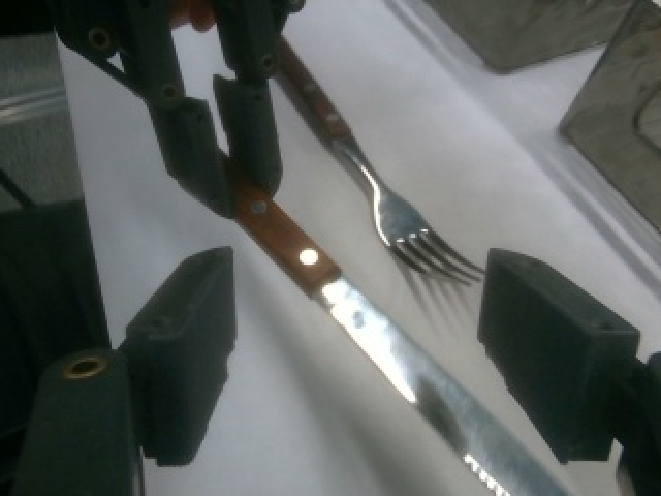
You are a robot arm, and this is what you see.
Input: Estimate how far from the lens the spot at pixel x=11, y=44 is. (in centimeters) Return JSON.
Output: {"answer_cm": 123.0}
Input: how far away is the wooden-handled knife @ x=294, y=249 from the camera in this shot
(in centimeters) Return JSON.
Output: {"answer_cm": 14.7}
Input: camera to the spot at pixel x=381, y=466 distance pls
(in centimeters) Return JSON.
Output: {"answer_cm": 15.6}
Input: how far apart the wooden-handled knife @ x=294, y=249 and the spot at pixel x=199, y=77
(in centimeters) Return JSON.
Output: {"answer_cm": 16.2}
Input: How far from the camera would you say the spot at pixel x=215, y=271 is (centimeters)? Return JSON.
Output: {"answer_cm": 8.6}
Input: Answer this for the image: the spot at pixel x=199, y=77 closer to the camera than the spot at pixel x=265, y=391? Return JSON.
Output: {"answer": false}
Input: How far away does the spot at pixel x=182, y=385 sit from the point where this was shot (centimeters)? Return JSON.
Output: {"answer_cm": 6.8}
